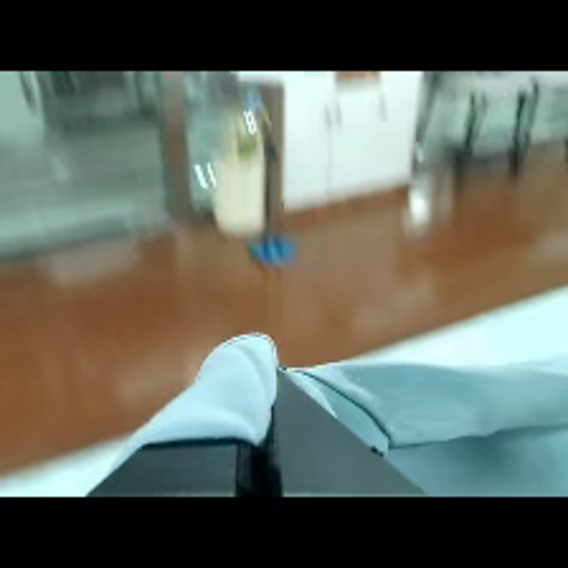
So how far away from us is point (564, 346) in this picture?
around 1.145 metres

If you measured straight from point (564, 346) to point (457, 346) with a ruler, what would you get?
around 0.200 metres

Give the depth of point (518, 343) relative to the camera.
around 1.155 metres

